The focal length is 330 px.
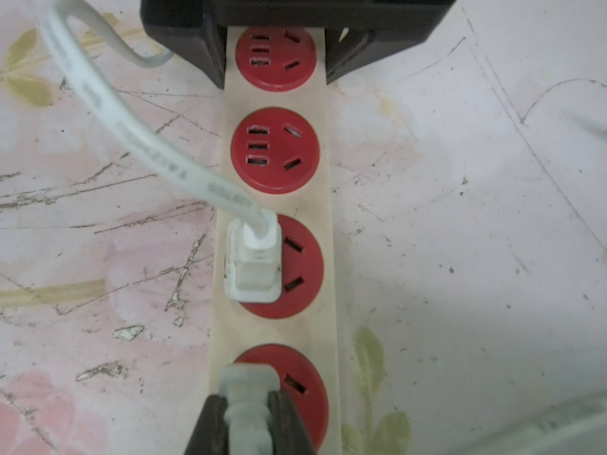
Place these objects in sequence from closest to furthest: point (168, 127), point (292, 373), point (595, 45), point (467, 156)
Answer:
1. point (292, 373)
2. point (168, 127)
3. point (467, 156)
4. point (595, 45)

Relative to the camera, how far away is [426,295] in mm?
170

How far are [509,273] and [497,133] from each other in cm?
7.3

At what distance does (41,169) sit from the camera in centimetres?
14.9

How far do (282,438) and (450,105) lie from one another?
188 mm

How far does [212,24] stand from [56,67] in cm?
12.7

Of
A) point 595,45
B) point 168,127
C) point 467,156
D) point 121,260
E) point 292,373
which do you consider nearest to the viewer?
point 292,373

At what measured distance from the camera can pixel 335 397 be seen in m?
0.117

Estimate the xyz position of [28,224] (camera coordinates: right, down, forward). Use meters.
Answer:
(-0.137, -0.002, 0.141)

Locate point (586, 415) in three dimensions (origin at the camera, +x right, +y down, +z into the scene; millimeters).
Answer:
(119, 76, 167)

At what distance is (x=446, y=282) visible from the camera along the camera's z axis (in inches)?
6.83

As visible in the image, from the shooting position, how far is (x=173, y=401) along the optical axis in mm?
135

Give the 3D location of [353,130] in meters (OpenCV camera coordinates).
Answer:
(0.025, -0.050, 0.187)

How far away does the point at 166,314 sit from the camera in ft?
0.471

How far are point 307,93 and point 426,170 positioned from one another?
77 mm

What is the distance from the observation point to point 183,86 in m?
0.176

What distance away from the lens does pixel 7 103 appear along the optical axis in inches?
6.08

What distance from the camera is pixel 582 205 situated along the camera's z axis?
200 millimetres

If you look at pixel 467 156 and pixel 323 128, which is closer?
pixel 323 128

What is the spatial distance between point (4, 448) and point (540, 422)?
22.8cm

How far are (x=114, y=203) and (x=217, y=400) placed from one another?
11.3cm

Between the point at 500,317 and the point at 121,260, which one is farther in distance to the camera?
the point at 500,317

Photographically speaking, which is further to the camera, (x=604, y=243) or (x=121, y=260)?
(x=604, y=243)
